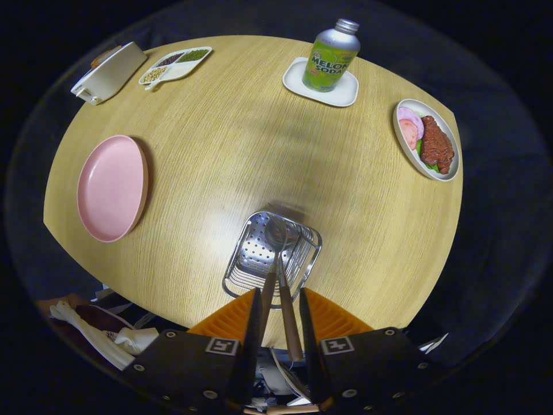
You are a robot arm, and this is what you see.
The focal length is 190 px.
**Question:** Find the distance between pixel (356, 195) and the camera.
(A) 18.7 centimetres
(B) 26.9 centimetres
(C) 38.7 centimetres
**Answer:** (B) 26.9 centimetres

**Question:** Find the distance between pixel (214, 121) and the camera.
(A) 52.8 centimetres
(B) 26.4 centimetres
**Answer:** (B) 26.4 centimetres

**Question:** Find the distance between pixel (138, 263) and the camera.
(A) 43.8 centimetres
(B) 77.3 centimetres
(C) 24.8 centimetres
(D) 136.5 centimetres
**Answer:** (C) 24.8 centimetres

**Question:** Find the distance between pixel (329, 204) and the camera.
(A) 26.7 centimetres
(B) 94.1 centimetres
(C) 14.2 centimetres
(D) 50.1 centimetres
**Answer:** (A) 26.7 centimetres

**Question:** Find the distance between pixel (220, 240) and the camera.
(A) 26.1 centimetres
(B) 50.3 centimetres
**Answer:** (A) 26.1 centimetres

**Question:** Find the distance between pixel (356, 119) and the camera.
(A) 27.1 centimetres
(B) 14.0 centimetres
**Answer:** (A) 27.1 centimetres

